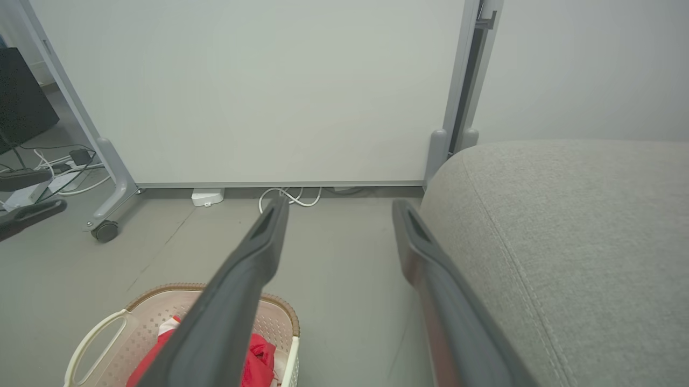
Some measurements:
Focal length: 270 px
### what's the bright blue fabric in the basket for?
the fabric is red, not blue

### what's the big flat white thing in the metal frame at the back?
looks like a whiteboard on wheels

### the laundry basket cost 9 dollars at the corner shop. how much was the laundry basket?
it cost 9 dollars.

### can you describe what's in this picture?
a gripper's two grey jaws reach out over a grey floor, with a laundry-style basket on the left, a rounded grey upholstered piece on the right and a big white board on a wheeled frame behind.

### Calculate the distance from the point at (581, 242) to the basket at (134, 316).
about 596 mm

